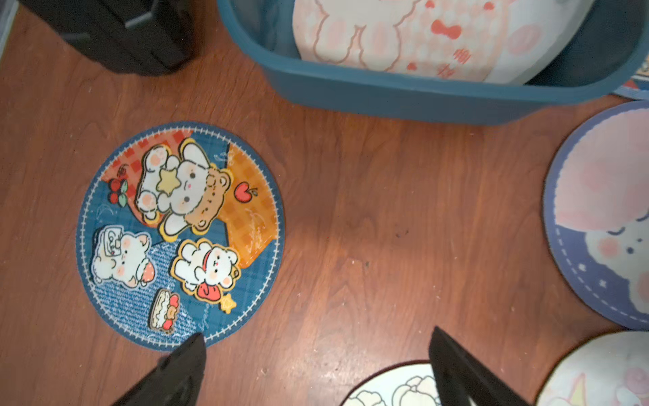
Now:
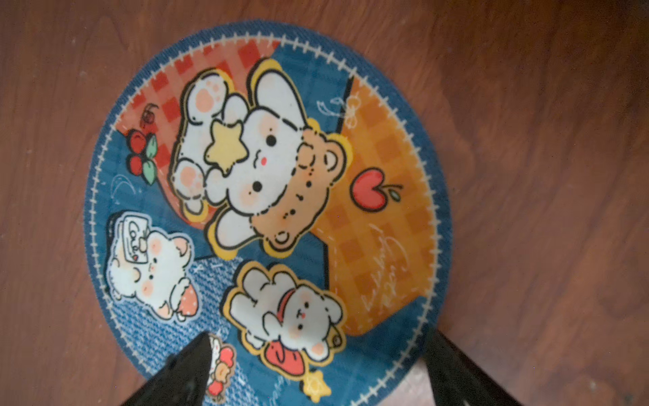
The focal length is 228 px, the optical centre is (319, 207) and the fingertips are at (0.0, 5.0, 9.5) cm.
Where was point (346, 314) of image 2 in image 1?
[239, 257]
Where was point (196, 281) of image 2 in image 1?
[153, 258]
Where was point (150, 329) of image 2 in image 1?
[122, 296]
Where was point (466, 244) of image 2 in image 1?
[289, 208]
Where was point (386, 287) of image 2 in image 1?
[256, 238]
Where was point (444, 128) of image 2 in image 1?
[270, 159]
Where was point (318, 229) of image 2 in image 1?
[220, 215]
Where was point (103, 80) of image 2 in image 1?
[91, 154]
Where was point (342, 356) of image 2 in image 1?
[240, 281]
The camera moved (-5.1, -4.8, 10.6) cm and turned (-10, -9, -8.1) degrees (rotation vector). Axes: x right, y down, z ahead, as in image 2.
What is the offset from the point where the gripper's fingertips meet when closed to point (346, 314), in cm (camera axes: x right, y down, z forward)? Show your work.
Same point in image 1: (239, 257)
Lens distortion: small
With the camera's turn undone = (239, 257) rotated by (10, 9, 8.1) degrees = (275, 207)
Parallax in y = 207 − 314 = -107 px
Pixels from centre = 207 − 207 = 0 px
Depth = (focal length × move down − pixels from centre × move ahead) ÷ parallax = (228 × (-4.8) − 0 × 10.6) ÷ (-107) = (-1094.4 − 0) ÷ (-107) = -1094.4 ÷ (-107) = 10.2 cm
Right of the camera ≈ 1.2 cm
Down from the camera ≈ 4.5 cm
Offset = (right, down, depth) − fingertips = (1.2, 4.5, 10.2) − (0.0, 5.0, 9.5) = (1.2, -0.5, 0.7) cm
If I closed now, would that point be between the fingertips? maybe
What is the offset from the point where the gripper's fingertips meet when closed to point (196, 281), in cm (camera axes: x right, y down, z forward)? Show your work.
Same point in image 1: (153, 258)
Lens distortion: small
With the camera's turn undone = (153, 258) rotated by (10, 9, 8.1) degrees = (202, 196)
Parallax in y = 196 − 281 = -85 px
Pixels from centre = 196 − 207 = -11 px
Depth = (focal length × move down − pixels from centre × move ahead) ÷ parallax = (228 × (-4.8) − (-11) × 10.6) ÷ (-85) = (-1094.4 − (-116.6)) ÷ (-85) = -977.8 ÷ (-85) = 11.5 cm
Right of the camera ≈ -6.2 cm
Down from the camera ≈ 3.4 cm
Offset = (right, down, depth) − fingertips = (-6.2, 3.4, 11.5) − (0.0, 5.0, 9.5) = (-6.2, -1.6, 2.0) cm
If I closed now, would that point be between the fingertips? no
